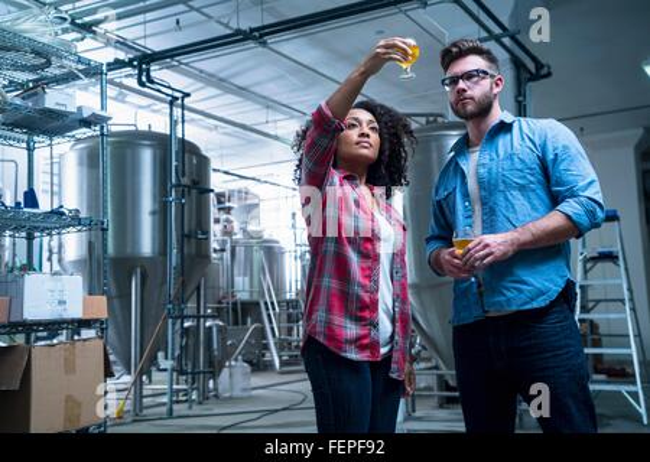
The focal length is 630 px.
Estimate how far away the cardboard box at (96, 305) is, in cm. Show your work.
Opposite edges: (83, 307), (107, 307)
Actual span ≈ 11.2 cm
Apparent span = 107 − 83 = 24 px
Distance from the camera = focal length × actual span ÷ apparent span = 630 × 11.2 ÷ 24 = 294.0 cm
